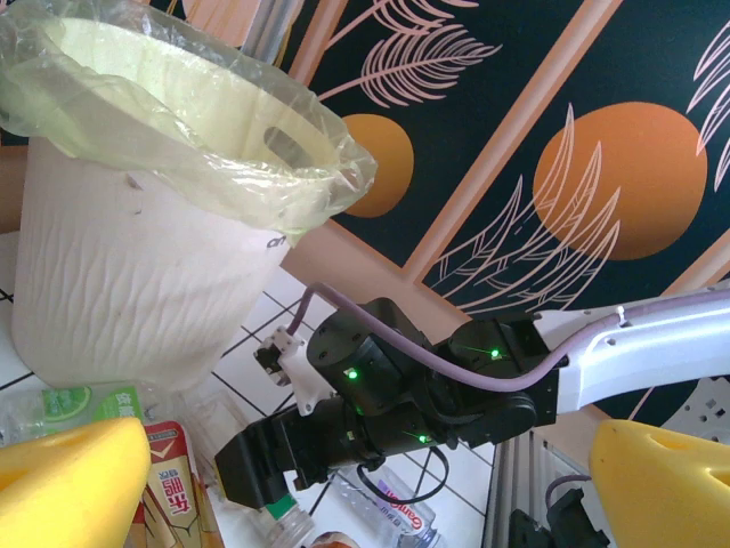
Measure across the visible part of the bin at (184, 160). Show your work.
Actual span ≈ 38.4 cm
Opposite edges: (187, 25), (187, 386)
Span in the image = 386 - 25 = 361 px
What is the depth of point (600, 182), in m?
0.667
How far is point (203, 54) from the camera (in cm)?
49.2
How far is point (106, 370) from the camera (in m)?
0.422
